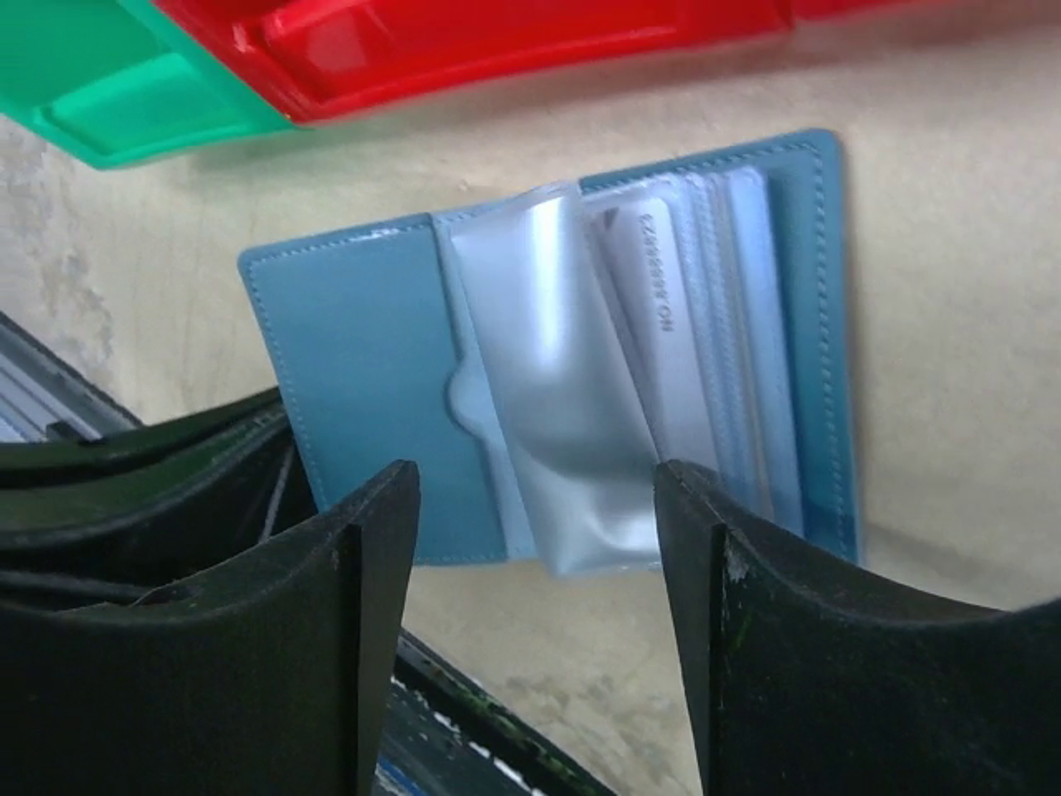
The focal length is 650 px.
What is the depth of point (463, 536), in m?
0.194
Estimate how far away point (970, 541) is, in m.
0.133
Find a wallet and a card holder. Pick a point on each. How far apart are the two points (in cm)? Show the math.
Wallet: at (521, 344), depth ≈ 15.4 cm
Card holder: at (362, 307), depth ≈ 17.5 cm
Difference across the image ≈ 4.5 cm
Depth difference = 17.5 − 15.4 = 2.1 cm
Distance = √(difference across the image² + depth difference²) = √(4.5² + 2.1²) = 5.0 cm
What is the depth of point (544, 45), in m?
0.116
